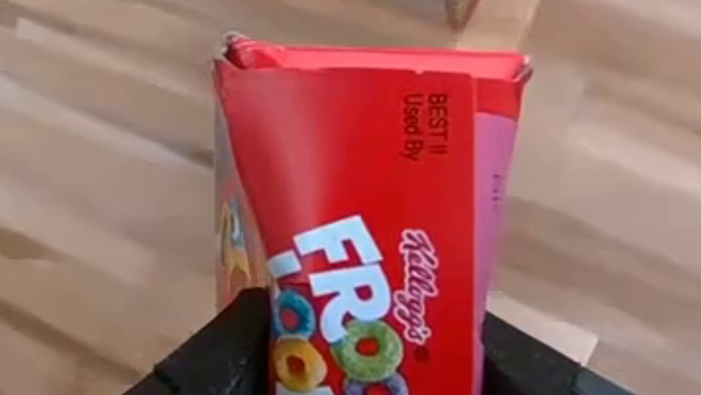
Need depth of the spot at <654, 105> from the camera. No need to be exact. ~35 cm
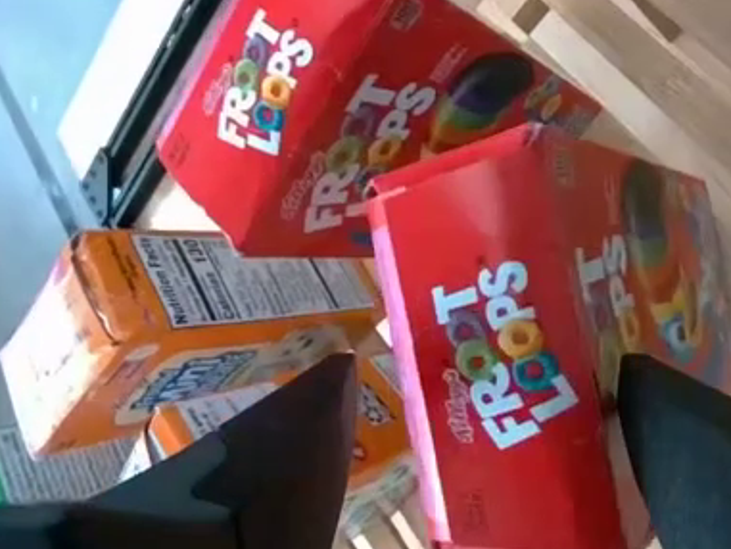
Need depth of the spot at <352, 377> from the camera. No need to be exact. ~10 cm
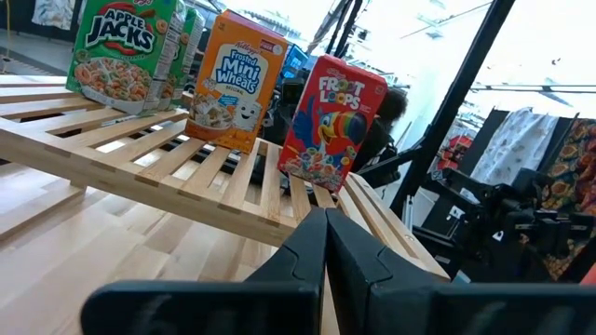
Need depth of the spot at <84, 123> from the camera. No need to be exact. ~24 cm
